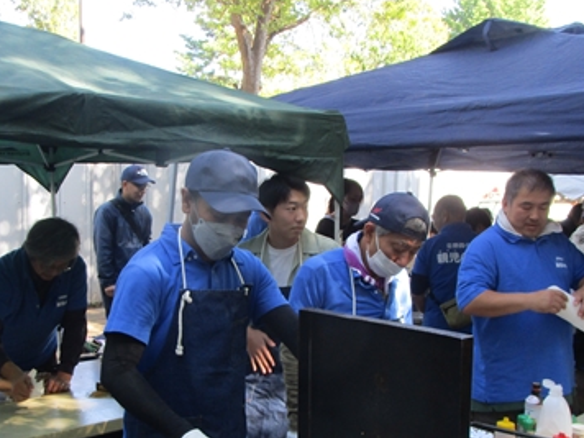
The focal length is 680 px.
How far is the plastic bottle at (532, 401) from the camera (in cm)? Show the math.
Opposite edges: (540, 382), (534, 421)
True span ≈ 15.1 cm
Span in the image = √((540 − 534)² + (421 − 382)²) = 39 px
Depth = focal length × true span ÷ span in the image = 680 × 15.1 ÷ 39 = 263.3 cm
